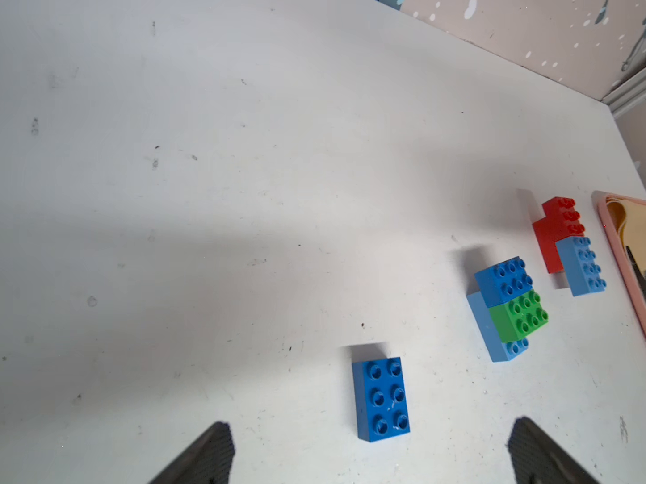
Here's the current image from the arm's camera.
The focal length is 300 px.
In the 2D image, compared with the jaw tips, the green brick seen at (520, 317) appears higher.
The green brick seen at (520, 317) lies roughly 9 inches from the fingertips.
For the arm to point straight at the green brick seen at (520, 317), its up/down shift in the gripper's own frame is 3 inches down.
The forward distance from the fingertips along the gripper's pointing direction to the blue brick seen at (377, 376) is 4 inches.
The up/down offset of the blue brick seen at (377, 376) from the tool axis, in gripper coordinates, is 3 inches down.
